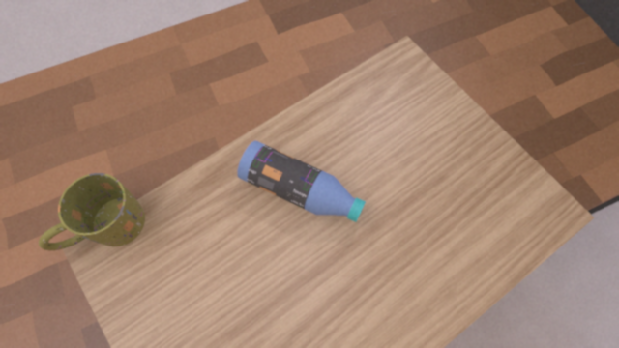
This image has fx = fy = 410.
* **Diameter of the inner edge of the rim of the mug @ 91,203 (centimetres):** 7
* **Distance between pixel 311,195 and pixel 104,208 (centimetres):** 28
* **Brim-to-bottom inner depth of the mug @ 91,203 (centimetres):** 7
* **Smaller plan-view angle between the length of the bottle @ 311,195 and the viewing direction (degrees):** 64
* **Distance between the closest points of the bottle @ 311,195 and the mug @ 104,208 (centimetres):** 13
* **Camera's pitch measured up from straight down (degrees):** 23
